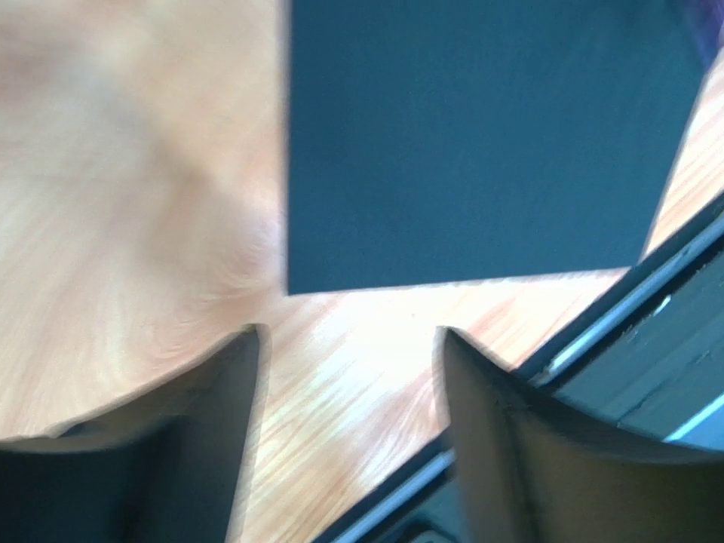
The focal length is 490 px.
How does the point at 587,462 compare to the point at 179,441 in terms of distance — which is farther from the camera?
the point at 179,441

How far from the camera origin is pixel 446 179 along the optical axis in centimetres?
21.9

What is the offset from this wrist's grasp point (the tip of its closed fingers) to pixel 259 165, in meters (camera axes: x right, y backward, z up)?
(-0.037, -0.045, 0.062)

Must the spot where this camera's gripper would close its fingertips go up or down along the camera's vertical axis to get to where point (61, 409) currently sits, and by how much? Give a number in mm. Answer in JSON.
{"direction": "down", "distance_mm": 42}

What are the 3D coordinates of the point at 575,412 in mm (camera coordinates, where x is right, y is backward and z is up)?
(38, -87, -25)

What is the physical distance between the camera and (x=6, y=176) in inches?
6.70

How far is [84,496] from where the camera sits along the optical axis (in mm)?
50

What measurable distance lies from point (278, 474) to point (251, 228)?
149 mm

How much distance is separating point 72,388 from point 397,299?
6.06 inches

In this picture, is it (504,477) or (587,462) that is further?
(504,477)

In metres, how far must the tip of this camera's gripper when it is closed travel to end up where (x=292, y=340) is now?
0.092

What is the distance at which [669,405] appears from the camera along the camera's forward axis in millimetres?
337

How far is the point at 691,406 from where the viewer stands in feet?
1.130

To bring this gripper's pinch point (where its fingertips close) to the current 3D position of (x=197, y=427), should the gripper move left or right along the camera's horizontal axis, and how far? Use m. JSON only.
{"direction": "left", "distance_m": 0.025}

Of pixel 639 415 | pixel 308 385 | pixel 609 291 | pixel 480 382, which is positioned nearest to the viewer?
pixel 480 382

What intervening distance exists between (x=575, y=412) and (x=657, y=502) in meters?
0.040

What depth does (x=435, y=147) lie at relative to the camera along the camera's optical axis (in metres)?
0.210

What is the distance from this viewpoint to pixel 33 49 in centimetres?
15.6

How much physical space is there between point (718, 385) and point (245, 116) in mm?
360

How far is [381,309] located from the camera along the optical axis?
0.241m

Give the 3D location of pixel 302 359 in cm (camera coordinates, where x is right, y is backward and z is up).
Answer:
(-3.0, -24.2, -4.3)

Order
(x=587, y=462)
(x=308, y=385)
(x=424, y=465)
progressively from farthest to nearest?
1. (x=424, y=465)
2. (x=308, y=385)
3. (x=587, y=462)

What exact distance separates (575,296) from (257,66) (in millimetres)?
204

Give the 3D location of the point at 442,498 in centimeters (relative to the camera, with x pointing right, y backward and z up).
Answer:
(5.3, -32.4, -15.1)

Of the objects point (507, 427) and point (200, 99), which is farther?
point (200, 99)

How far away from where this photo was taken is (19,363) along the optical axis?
203mm

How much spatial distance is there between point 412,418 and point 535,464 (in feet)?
0.725
